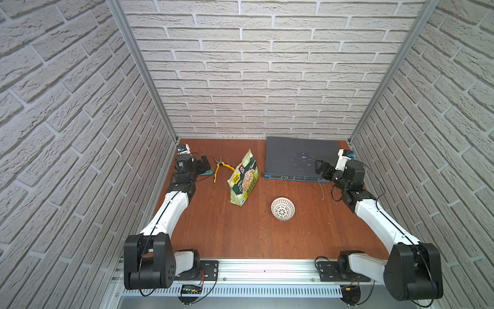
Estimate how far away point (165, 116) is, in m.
1.11
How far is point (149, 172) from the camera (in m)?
0.99
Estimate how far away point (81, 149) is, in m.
0.59
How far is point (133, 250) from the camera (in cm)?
41.0
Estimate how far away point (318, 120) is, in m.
1.16
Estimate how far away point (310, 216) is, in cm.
90.8
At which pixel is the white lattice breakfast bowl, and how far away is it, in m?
(282, 208), 0.915 m
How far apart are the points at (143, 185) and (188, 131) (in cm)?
45.2
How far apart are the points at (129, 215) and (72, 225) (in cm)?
27.1
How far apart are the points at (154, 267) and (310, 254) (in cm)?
62.9
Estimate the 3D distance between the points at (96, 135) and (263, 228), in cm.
75.0
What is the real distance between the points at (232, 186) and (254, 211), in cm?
20.4
